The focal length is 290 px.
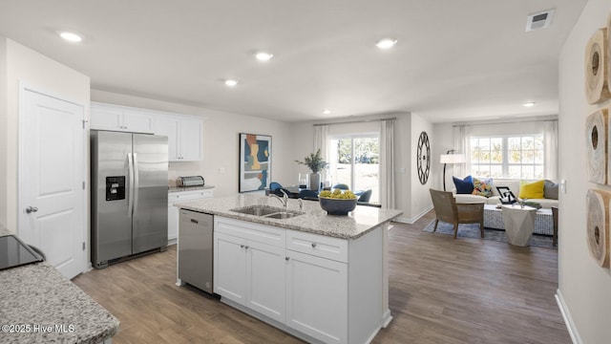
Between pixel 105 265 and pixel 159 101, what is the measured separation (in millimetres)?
2717

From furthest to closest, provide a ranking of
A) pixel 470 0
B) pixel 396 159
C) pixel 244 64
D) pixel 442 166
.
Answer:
pixel 442 166 → pixel 396 159 → pixel 244 64 → pixel 470 0

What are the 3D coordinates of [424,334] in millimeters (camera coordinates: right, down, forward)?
(952, 1304, 2320)

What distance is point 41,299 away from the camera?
100 centimetres

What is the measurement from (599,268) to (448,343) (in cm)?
111

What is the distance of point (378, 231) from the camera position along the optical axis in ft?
7.77

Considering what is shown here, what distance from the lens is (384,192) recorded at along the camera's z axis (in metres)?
6.55

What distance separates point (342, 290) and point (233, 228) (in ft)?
3.78

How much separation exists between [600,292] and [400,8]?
2.10 meters

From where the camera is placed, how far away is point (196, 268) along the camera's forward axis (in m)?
2.97

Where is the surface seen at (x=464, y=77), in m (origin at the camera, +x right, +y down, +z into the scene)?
(1.97, -1.17, 3.59)

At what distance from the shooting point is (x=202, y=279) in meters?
2.91

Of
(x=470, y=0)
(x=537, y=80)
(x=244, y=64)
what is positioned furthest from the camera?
(x=537, y=80)

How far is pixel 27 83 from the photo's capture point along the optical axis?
2.70 m

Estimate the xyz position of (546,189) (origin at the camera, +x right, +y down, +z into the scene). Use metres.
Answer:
(5.11, 0.37, 6.14)

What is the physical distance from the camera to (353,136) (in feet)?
23.4

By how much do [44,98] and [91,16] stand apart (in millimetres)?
1396

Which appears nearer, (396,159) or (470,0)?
(470,0)

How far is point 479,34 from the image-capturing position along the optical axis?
7.86 ft

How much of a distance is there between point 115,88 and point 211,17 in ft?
9.30

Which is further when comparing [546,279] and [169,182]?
[169,182]

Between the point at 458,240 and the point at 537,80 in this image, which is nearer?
the point at 537,80

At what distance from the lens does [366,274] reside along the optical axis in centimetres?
215
